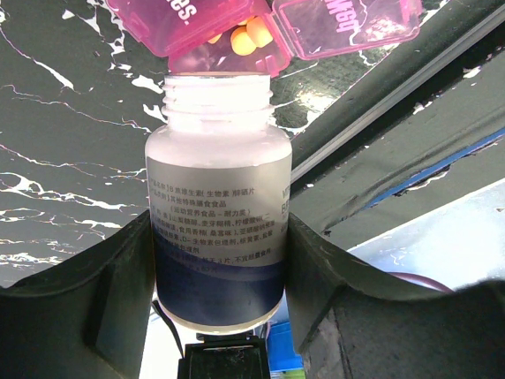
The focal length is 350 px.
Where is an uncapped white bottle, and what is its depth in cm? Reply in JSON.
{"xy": [218, 211], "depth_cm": 10.2}
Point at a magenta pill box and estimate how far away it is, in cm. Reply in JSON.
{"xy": [197, 0], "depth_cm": 10.2}
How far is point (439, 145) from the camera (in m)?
0.209
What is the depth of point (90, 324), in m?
0.069
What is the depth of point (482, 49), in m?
0.158
